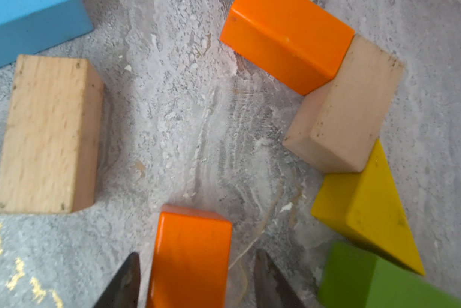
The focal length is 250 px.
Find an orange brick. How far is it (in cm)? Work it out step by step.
Pixel: (189, 275)
Endpoints: (149, 277), (226, 287)
Size in pixels = √((226 - 149)² + (287 - 277)²) = 78 px
Real size ≈ 2.6 cm
Distance = focal length × real size / size in pixels = 250 × 2.6 / 78 = 8.3 cm
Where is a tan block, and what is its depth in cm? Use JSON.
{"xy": [49, 135], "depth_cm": 10.0}
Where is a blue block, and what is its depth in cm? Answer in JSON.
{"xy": [7, 6], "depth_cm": 10.8}
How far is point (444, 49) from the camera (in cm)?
16.7
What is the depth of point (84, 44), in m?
0.139
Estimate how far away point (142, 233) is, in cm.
12.3
